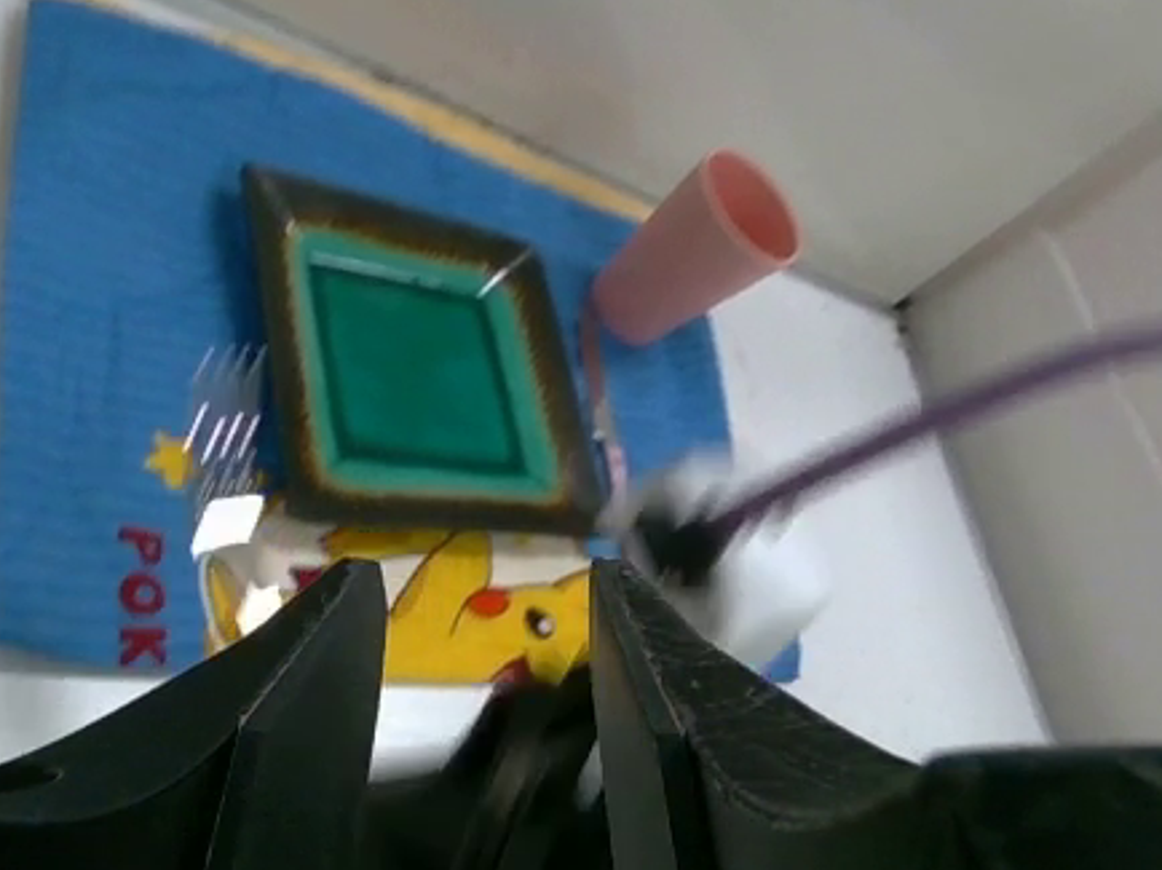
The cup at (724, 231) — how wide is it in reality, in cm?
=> approx. 7.3 centimetres
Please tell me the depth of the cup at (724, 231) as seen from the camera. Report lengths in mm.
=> approx. 628 millimetres
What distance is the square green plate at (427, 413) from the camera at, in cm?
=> approx. 57.1 centimetres
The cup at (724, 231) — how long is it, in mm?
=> approx. 140 millimetres
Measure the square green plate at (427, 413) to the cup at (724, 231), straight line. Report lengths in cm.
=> approx. 21.4 centimetres
